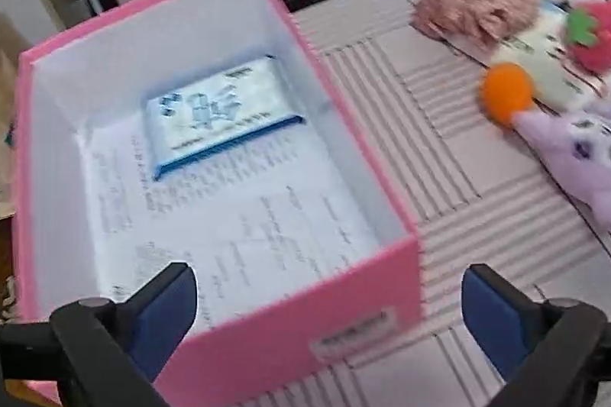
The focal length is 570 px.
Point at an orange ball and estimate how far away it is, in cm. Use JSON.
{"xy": [507, 95], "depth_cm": 40.2}
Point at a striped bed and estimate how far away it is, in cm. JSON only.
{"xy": [511, 235], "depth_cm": 36.1}
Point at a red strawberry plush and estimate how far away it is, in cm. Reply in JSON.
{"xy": [599, 37], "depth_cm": 38.9}
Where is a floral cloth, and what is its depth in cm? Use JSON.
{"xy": [473, 11], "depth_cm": 43.2}
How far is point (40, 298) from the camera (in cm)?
28.2
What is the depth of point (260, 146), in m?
0.443
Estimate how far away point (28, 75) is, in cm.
40.4
